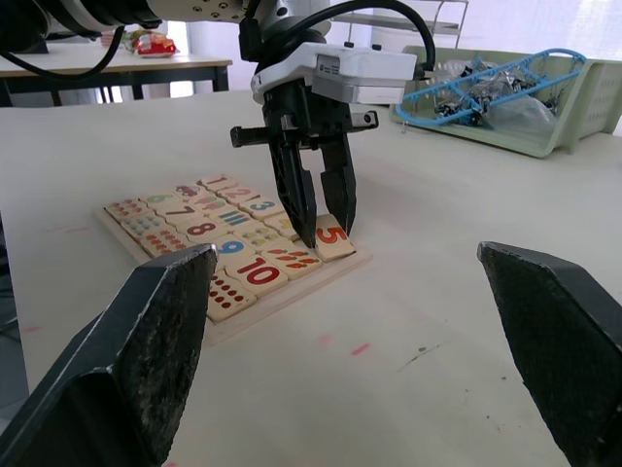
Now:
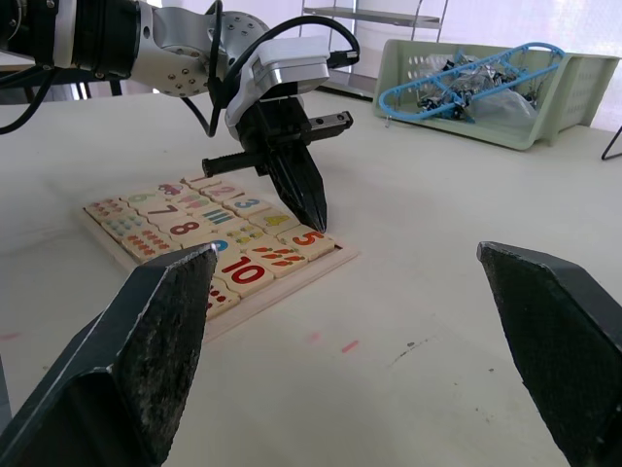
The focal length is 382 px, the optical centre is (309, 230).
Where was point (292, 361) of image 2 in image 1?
[304, 362]
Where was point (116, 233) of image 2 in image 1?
[135, 232]
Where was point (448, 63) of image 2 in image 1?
[466, 69]
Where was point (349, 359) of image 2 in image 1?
[361, 362]
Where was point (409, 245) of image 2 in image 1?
[424, 250]
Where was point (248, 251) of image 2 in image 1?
[263, 252]
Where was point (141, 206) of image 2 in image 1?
[159, 207]
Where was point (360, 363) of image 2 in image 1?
[372, 366]
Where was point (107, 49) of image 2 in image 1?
moved
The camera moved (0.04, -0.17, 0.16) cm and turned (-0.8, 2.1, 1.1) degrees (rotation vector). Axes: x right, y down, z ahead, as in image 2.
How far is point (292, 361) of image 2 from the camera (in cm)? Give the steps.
In image 1: (304, 362)
Lens distortion: small
Corrected for the turn = (304, 362) rotated by (0.8, -2.1, -1.1) degrees = (293, 356)
Parallax in y = 356 - 361 = -5 px, too small to triangulate
Estimated depth ≈ 18.3 cm
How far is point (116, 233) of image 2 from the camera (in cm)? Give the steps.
In image 1: (135, 232)
Lens distortion: small
Corrected for the turn = (135, 232) rotated by (0.8, -2.1, -1.1) degrees = (118, 230)
Parallax in y = 230 - 233 = -3 px, too small to triangulate
Estimated depth ≈ 27.4 cm
